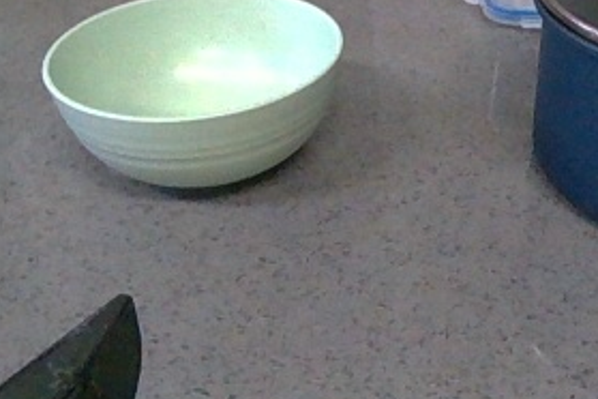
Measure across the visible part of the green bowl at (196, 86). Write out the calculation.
Real size ≈ 12.1 cm
Edges: (48, 89), (331, 89)
Size in pixels = 331 - 48 = 283 px
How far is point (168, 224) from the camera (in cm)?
37.1
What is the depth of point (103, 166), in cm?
40.8
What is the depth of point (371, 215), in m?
0.375
